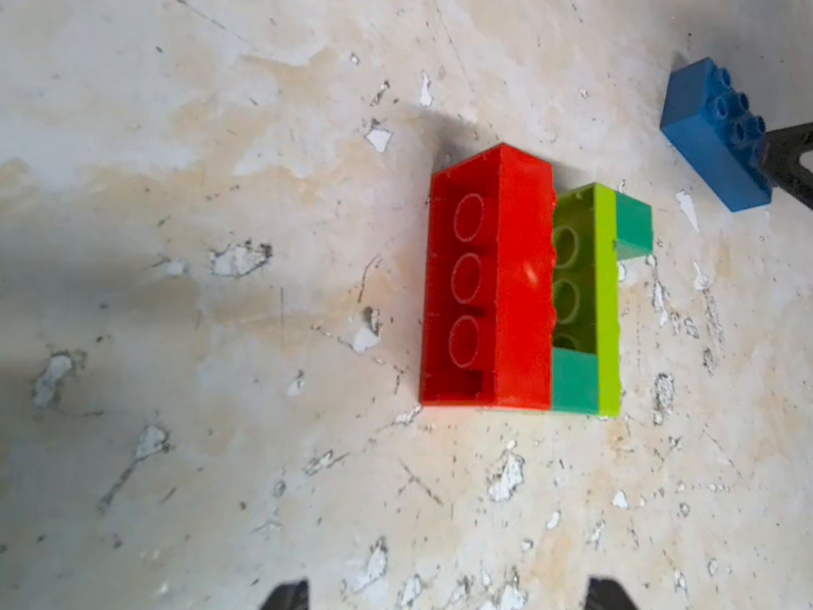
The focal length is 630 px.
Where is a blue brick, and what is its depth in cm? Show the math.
Position in the image: (709, 122)
Edge pixels: (674, 72), (768, 200)
Size in the image = sqrt((768 - 674)^2 + (200 - 72)^2) = 159 px
Physical size ≈ 7.0 cm
Distance from the camera = focal length * physical size / size in the image = 630 * 7.0 / 159 = 27.7 cm
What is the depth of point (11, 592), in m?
0.113
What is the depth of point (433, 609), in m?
0.167
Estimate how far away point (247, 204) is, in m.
0.152
